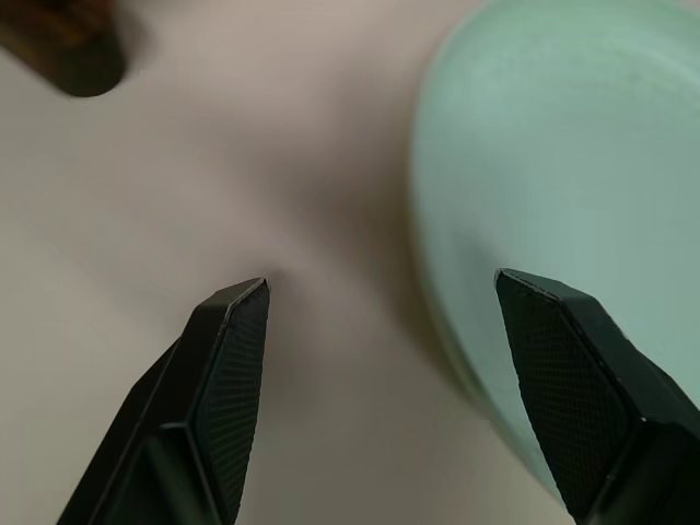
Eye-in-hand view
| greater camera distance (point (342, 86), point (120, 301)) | Point (342, 86). |
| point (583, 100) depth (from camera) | 15.2 centimetres. |
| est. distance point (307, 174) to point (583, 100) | 10.4 centimetres. |
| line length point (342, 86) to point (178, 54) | 5.2 centimetres. |
